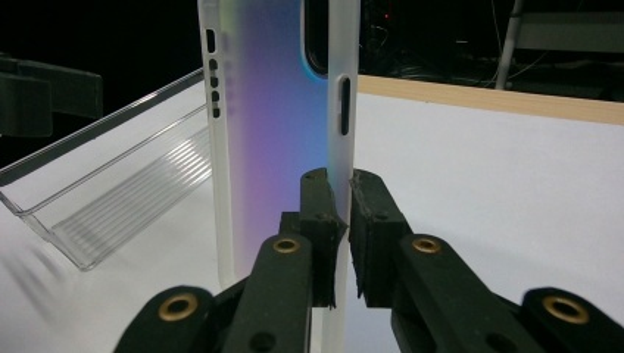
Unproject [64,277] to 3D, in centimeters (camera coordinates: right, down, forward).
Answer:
(-20.8, 8.5, 26.7)

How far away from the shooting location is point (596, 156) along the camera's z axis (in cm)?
27.4

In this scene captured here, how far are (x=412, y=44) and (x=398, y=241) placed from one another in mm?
2028

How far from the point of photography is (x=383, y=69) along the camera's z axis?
1.897m

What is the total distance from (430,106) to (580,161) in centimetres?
15.9

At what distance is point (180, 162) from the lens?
378 millimetres

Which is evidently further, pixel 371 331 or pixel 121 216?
pixel 121 216

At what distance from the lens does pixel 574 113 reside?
0.363m

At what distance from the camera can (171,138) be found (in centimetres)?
42.5

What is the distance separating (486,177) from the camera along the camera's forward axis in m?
0.278

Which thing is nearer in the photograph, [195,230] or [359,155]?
[195,230]

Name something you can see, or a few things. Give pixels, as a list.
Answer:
- clear tray (111,193)

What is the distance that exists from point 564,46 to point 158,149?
1636 millimetres

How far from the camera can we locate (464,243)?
231 mm

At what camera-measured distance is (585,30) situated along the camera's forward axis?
1.258 m

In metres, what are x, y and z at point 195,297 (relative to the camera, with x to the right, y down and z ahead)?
(-0.020, 0.021, 0.056)

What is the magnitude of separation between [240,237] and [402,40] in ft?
6.568

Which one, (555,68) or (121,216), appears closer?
(121,216)
